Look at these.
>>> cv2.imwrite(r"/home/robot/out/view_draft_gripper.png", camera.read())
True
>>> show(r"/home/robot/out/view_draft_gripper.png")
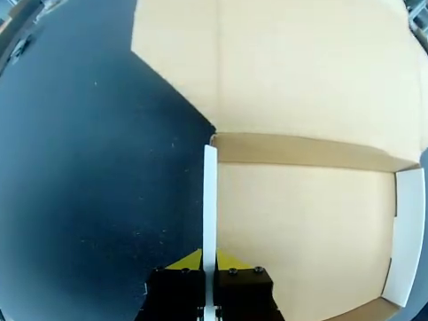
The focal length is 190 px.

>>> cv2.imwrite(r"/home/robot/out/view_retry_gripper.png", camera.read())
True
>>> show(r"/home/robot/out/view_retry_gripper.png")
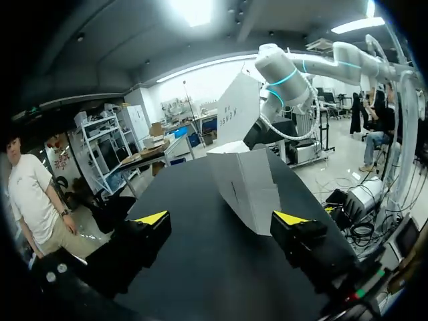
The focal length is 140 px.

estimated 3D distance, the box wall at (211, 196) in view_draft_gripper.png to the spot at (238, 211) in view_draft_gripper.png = 34 millimetres
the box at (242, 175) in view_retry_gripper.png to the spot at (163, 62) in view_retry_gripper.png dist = 4841 millimetres
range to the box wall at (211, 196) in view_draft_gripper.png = 92 millimetres
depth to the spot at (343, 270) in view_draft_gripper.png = 108 millimetres
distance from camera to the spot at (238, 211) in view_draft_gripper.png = 117 millimetres
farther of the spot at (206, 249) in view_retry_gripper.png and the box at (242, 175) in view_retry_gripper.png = the spot at (206, 249) in view_retry_gripper.png
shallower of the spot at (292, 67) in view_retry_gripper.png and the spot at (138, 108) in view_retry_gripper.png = the spot at (292, 67) in view_retry_gripper.png
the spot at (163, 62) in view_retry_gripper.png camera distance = 3289 millimetres
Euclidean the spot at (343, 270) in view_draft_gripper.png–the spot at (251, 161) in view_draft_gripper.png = 122 millimetres
